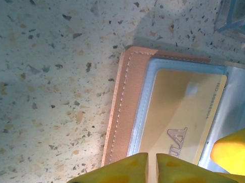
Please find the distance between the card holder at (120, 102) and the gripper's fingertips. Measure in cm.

3.3

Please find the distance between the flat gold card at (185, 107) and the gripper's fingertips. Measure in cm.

3.8

